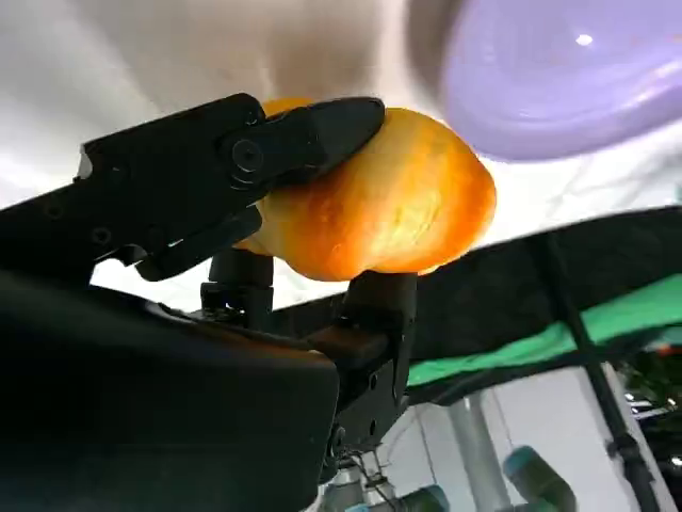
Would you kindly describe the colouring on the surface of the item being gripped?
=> It has a glossy look with uneven bands of golden yellow and deeper orange-brown.
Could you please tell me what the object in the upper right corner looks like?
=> A shiny, pale purple dish
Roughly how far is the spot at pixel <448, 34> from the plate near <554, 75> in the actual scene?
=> approximately 0.071 m
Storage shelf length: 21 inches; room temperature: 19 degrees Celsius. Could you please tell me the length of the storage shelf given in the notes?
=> The storage shelf is 21 inches long.
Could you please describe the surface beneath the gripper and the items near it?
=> It is a white surface, with a dark edge or strip alongside it.
